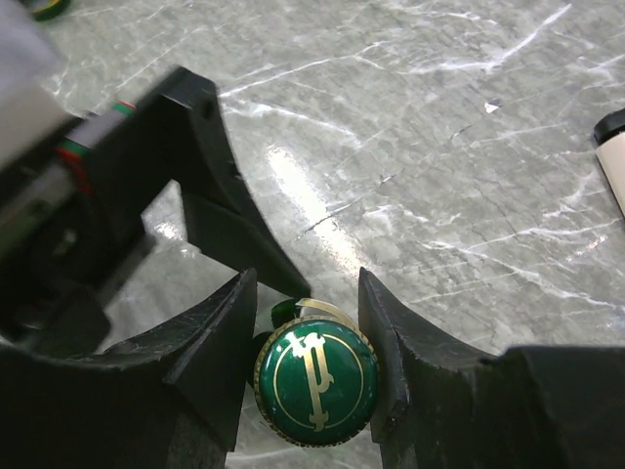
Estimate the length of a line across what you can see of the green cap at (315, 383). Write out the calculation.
True size ~ 3.3 cm
Opposite edges: (315, 316), (315, 446)
Apparent size = 446 - 316 = 130 px
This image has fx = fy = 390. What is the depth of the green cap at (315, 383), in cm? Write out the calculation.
Distance = focal length * true size / apparent size = 390 * 3.3 / 130 = 9.9 cm
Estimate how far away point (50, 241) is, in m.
0.134
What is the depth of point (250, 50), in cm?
34.3
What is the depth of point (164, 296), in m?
0.282
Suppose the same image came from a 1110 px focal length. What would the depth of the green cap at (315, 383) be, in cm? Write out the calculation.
Distance = focal length * true size / apparent size = 1110 * 3.3 / 130 = 28.2 cm
